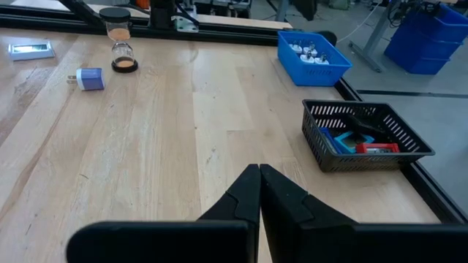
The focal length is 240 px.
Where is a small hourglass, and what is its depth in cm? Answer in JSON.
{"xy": [114, 14], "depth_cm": 37.3}
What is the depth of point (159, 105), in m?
0.383
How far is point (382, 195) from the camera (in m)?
0.316
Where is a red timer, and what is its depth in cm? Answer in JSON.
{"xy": [364, 147], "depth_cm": 33.7}
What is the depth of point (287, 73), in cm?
51.9
